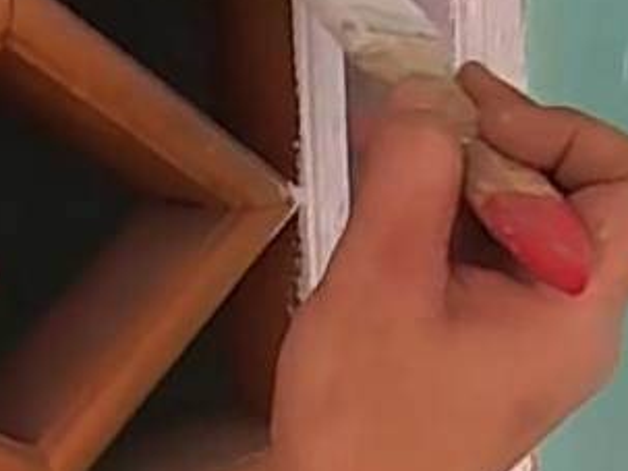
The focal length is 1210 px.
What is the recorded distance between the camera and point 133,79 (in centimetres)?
35.5

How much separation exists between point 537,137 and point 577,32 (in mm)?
192

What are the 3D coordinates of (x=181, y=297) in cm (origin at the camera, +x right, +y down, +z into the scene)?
(-4.1, 1.9, 37.8)

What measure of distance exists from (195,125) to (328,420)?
0.132 meters

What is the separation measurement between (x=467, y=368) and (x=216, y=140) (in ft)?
0.463

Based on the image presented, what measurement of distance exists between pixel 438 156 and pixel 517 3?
0.700ft

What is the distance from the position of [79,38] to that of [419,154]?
118 mm

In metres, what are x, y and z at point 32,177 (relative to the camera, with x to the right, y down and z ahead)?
(-0.109, -0.023, 0.480)

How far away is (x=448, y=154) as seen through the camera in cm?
27.8

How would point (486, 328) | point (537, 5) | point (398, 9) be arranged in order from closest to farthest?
1. point (486, 328)
2. point (398, 9)
3. point (537, 5)

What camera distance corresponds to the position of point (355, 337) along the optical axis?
0.877 ft

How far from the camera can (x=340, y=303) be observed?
0.271 m

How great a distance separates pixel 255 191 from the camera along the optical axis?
389 mm

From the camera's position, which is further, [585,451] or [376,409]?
[585,451]

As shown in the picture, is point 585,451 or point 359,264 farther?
point 585,451

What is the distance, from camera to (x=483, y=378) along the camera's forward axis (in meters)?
0.265

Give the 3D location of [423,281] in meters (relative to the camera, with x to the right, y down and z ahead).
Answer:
(0.024, 0.010, 0.267)

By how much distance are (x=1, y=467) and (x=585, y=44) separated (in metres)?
0.260

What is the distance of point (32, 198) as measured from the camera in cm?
48.1

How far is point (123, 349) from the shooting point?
14.51 inches

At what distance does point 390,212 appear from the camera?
10.61 inches

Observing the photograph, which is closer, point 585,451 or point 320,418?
point 320,418

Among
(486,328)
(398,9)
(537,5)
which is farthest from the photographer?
(537,5)
